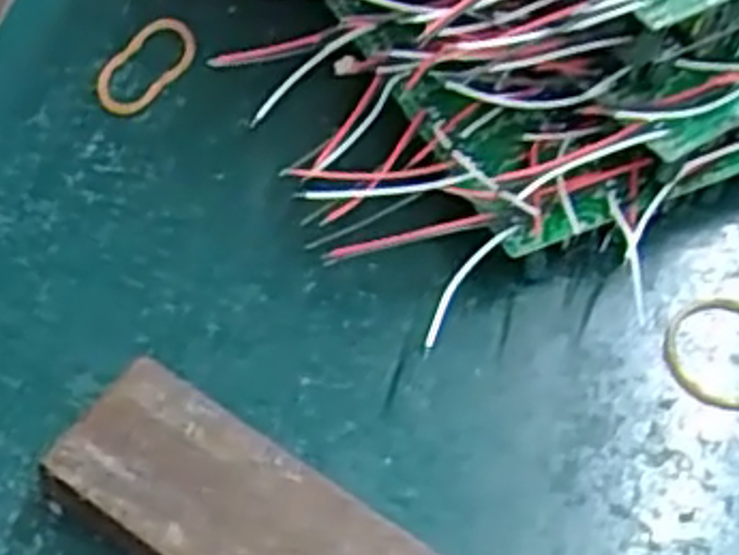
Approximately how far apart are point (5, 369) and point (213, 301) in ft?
0.17

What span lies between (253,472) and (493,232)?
8.6 cm

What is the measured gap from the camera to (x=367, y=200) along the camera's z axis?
300 millimetres

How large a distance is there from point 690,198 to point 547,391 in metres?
0.07

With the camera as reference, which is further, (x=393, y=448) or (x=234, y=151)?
(x=234, y=151)

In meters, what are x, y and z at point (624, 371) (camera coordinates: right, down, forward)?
(0.061, 0.023, 0.291)

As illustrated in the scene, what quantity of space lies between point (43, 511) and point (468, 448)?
9.7 cm

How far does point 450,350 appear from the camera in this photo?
0.29m

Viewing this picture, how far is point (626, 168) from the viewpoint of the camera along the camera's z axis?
1.001 ft

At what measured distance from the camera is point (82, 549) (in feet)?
0.83

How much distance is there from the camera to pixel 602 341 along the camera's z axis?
0.968 ft

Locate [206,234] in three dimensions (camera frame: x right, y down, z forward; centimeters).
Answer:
(-4.2, -1.1, 30.6)

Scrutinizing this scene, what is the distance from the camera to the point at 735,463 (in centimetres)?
27.9

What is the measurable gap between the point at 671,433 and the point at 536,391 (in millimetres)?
32

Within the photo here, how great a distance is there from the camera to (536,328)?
0.980ft

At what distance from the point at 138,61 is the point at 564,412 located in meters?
0.15

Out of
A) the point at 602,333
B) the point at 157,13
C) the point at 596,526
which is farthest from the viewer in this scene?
the point at 157,13

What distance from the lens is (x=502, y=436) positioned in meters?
0.28

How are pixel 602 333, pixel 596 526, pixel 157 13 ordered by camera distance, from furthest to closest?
pixel 157 13, pixel 602 333, pixel 596 526

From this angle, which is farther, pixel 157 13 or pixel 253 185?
pixel 157 13

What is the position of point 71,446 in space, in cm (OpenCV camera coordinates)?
(-6.3, 3.6, 24.8)

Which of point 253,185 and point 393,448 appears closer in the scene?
point 393,448

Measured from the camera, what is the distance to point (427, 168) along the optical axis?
11.90 inches
